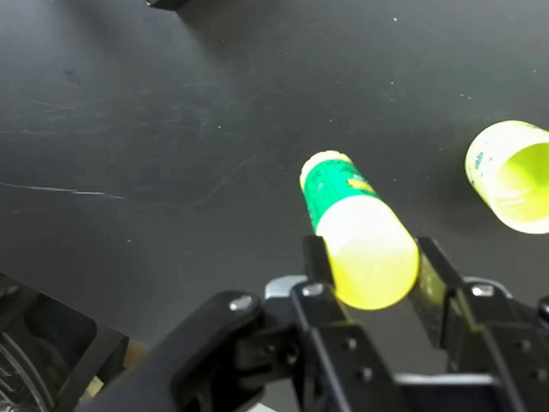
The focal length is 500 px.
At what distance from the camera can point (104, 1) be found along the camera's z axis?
51.4 cm

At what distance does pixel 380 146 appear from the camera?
1.723 feet

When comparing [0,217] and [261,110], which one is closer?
[261,110]

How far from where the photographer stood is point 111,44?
52.8 cm

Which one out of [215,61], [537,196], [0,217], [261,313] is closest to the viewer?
[261,313]

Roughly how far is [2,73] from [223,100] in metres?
0.25

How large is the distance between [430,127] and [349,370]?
18.18 inches

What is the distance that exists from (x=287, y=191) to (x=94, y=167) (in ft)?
0.73

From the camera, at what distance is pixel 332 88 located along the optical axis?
512 millimetres

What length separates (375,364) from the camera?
91mm

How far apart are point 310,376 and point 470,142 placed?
0.46 metres

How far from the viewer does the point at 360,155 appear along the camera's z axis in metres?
0.53

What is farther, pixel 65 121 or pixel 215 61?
pixel 65 121

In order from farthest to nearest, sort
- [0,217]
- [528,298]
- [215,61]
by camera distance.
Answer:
[0,217] > [528,298] > [215,61]

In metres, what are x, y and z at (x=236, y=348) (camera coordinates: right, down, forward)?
(-0.008, 0.032, 0.110)

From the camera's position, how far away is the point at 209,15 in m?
0.51

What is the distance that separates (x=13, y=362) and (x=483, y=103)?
0.80 meters

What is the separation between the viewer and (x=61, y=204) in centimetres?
59.7

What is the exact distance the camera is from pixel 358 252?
0.509ft

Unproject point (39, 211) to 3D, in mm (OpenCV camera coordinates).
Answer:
(-284, 7, 604)

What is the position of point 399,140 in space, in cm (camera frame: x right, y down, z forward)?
(13.2, -6.9, 52.1)

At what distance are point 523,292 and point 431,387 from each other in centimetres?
53.5
